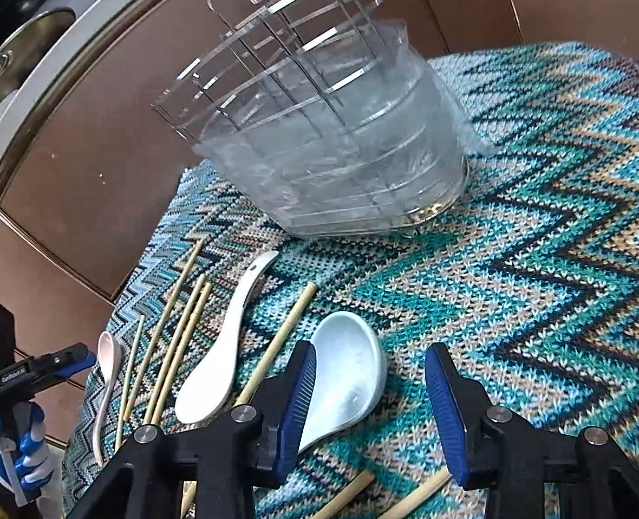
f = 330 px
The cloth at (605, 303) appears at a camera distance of 9.7cm.
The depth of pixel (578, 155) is 13.9cm.
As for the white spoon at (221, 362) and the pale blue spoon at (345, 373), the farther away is the white spoon.
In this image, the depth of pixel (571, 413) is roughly 8.6cm.
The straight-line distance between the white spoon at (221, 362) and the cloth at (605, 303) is 21.0cm.
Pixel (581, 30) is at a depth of 46.7cm.
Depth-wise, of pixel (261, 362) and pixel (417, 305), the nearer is pixel (417, 305).
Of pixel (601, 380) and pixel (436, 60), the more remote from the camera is pixel (436, 60).
